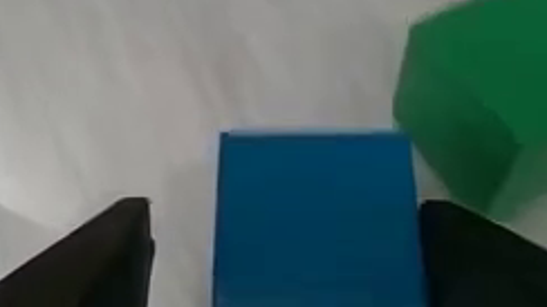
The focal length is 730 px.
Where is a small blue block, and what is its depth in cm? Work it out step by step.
Position in the image: (317, 252)
Opposite edges: (214, 249), (420, 249)
Span in pixels = 420 - 214 = 206 px
Physical span ≈ 2.9 cm
Distance = focal length * physical span / span in pixels = 730 * 2.9 / 206 = 10.3 cm
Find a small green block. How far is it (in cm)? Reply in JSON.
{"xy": [527, 110], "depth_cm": 11.6}
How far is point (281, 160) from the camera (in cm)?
11.0
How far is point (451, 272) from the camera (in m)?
0.091
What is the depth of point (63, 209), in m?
0.146
